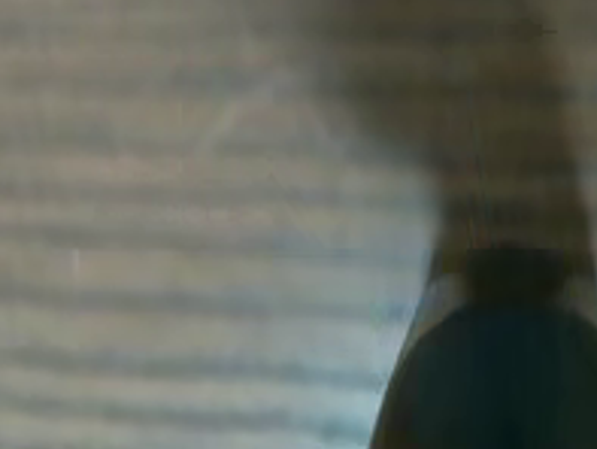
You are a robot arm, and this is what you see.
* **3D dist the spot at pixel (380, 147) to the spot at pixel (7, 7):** 7 centimeters
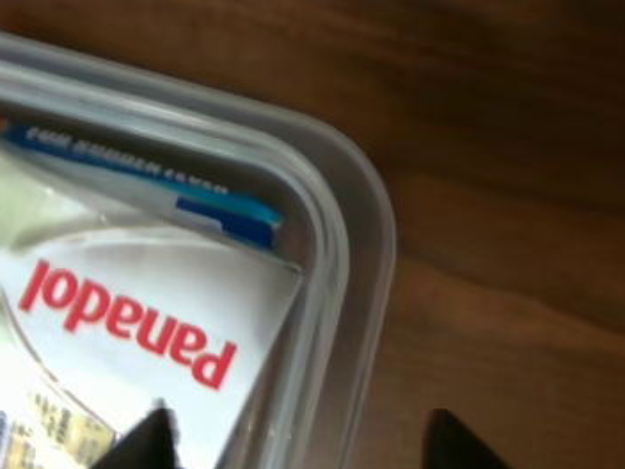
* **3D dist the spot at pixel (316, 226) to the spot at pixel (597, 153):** 9 centimeters
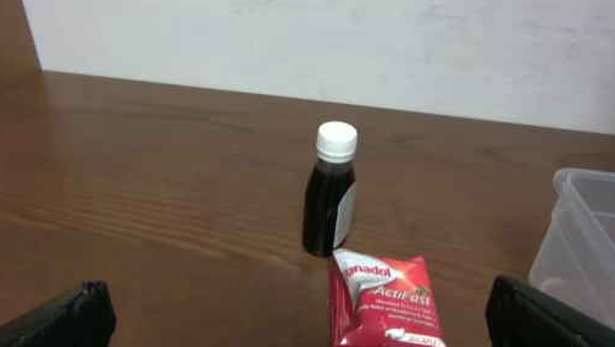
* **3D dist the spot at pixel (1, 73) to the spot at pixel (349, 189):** 62 centimeters
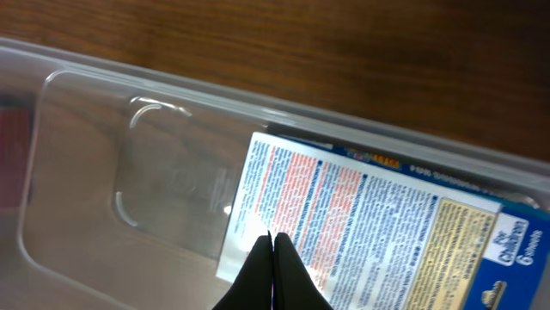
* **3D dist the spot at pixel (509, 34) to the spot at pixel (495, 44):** 1 centimeter
